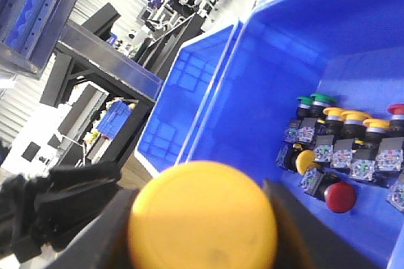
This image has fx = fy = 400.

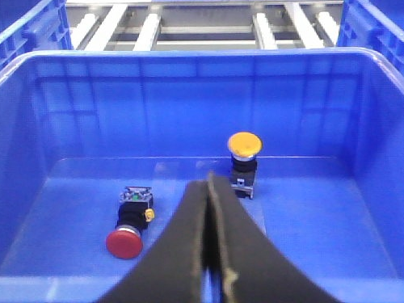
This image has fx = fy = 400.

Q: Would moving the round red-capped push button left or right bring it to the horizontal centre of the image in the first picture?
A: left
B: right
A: A
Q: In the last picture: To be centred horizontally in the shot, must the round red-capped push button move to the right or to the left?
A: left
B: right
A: B
